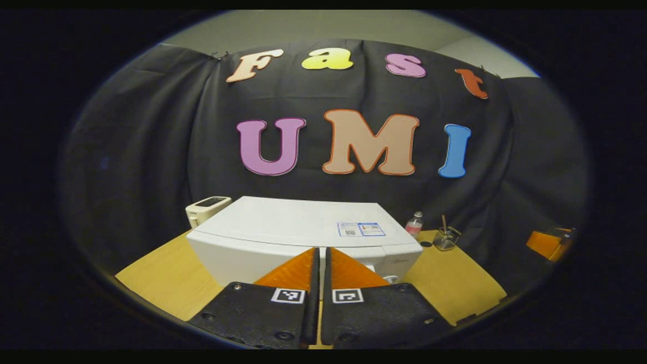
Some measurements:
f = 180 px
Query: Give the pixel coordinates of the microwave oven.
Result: (296, 224)
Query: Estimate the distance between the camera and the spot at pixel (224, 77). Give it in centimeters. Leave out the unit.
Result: 65.1
